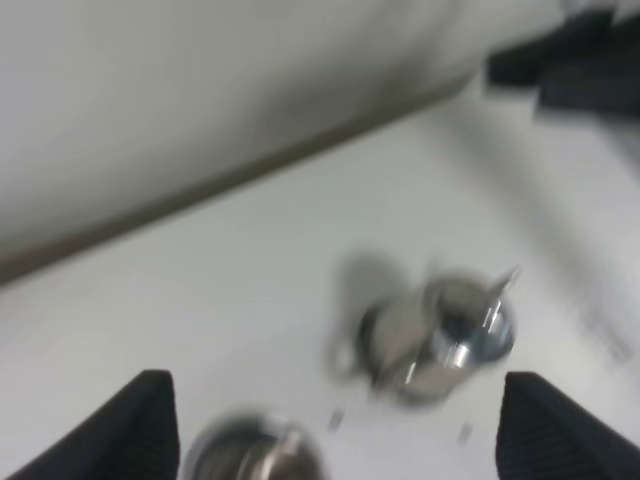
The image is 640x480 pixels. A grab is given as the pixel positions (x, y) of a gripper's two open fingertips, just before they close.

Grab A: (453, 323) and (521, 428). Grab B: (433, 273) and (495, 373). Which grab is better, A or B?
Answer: B

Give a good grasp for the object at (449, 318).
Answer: [[416, 277], [483, 385]]

